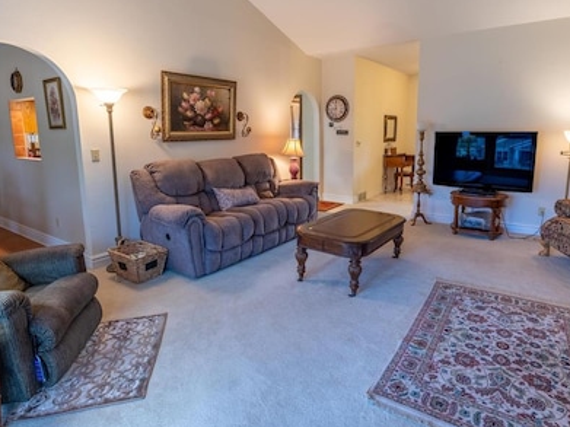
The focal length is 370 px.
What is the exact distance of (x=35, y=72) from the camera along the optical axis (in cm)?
398

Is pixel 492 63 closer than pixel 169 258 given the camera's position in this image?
No

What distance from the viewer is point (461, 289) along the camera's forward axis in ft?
9.85

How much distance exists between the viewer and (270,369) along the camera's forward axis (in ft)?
7.05

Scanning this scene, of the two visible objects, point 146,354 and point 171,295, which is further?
point 171,295

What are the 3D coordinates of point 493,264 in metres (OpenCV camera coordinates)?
(2.06, 0.49, 3.52)

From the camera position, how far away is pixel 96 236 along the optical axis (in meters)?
3.81

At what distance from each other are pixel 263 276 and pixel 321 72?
14.1 ft

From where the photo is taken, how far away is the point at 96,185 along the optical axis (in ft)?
12.2

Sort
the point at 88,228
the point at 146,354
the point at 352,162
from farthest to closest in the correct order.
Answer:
the point at 352,162 > the point at 88,228 > the point at 146,354

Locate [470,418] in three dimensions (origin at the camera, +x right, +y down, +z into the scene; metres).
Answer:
(0.87, 0.94, 1.72)

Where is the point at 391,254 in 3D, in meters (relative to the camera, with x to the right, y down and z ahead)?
(1.15, 0.42, 3.89)

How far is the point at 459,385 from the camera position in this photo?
1.94m

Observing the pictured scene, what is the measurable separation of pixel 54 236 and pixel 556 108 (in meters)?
6.02

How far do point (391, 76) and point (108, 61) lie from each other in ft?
17.9

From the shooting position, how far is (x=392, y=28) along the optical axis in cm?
470

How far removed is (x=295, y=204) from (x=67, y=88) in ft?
8.35

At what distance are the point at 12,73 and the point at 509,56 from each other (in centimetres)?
587

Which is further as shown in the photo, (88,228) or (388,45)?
(388,45)

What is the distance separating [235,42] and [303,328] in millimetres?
3750

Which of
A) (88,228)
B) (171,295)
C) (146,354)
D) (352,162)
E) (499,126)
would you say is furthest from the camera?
(352,162)

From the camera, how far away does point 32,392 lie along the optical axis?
1.97 m

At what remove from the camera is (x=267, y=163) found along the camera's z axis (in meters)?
4.89
